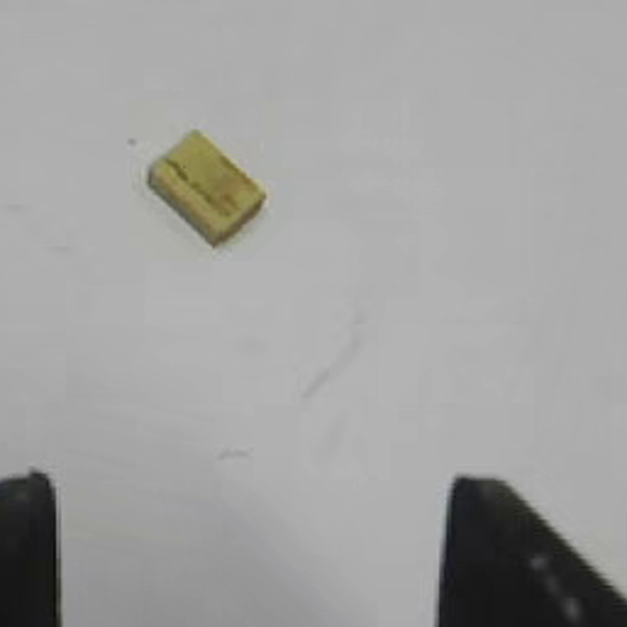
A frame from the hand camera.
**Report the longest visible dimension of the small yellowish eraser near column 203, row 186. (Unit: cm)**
3 cm

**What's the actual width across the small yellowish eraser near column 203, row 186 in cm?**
2 cm

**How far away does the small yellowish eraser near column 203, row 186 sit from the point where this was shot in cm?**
36 cm

